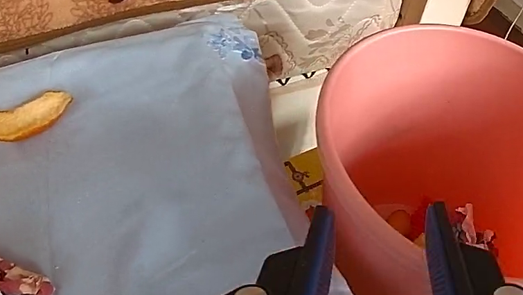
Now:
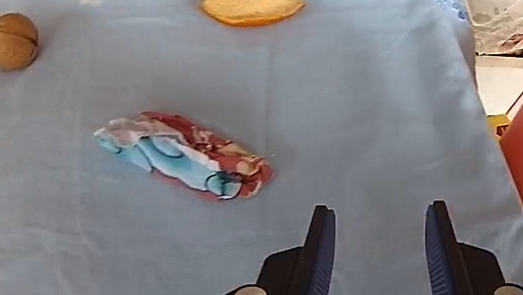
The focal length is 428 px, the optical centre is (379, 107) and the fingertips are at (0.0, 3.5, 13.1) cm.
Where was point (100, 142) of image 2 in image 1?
out of view
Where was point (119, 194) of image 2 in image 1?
out of view
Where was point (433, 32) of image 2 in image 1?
[204, 89]
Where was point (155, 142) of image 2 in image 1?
out of view
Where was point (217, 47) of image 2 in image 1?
[6, 166]
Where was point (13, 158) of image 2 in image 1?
out of view
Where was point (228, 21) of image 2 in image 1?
[8, 137]
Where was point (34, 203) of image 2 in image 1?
out of view
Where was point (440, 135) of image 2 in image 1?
[212, 208]
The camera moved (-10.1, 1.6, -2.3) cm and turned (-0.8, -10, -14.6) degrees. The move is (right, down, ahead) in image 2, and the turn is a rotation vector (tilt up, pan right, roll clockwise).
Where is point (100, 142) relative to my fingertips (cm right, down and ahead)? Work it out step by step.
In image 1: out of view, so can't triangulate
Depth ≈ 18.1 cm
Right of the camera ≈ -14.0 cm
Down from the camera ≈ 1.8 cm
From the fingertips = (right, down, depth) - fingertips = (-14.0, 1.8, 18.1) - (0.0, 3.5, 13.1) = (-14.0, -1.7, 5.0) cm
Between the fingers? no
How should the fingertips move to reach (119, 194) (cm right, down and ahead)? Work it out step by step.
In image 1: out of view, so can't triangulate
Depth ≈ 18.0 cm
Right of the camera ≈ -12.8 cm
Down from the camera ≈ 4.3 cm
From the fingertips = (right, down, depth) - fingertips = (-12.8, 4.3, 18.0) - (0.0, 3.5, 13.1) = (-12.8, 0.8, 4.9) cm
Between the fingers? no
